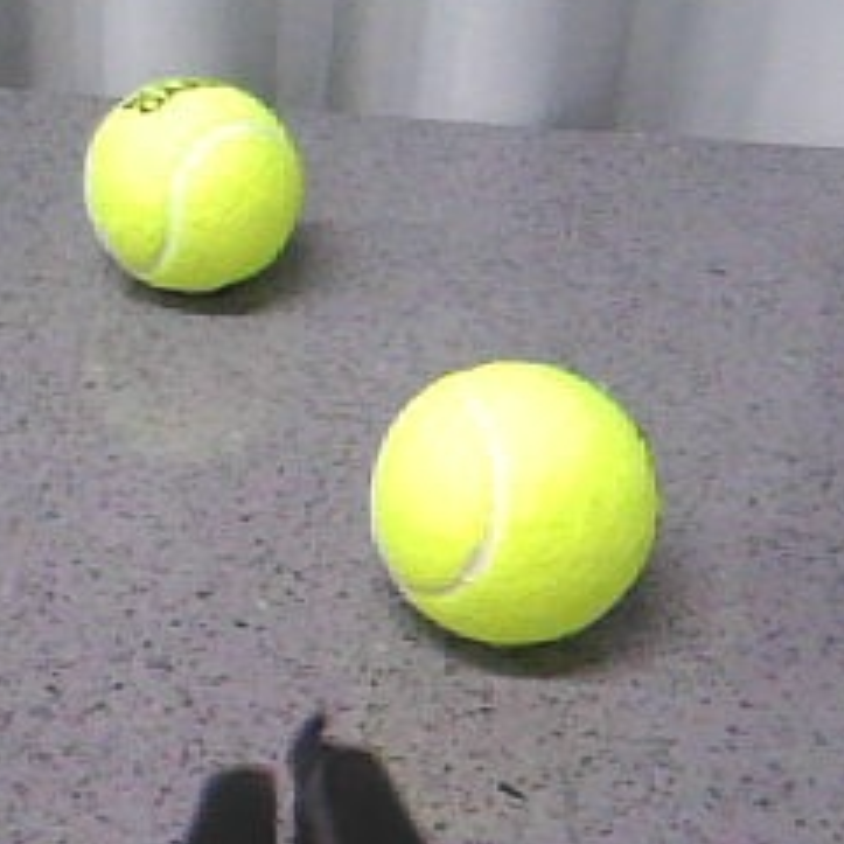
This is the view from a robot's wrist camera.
What does the tennis ball located at (513, 481) measure across? Reply in plain English.
6.4 cm wide.

Give me the depth of the tennis ball located at (513, 481). Reply in plain English.
I'd say 37.8 cm.

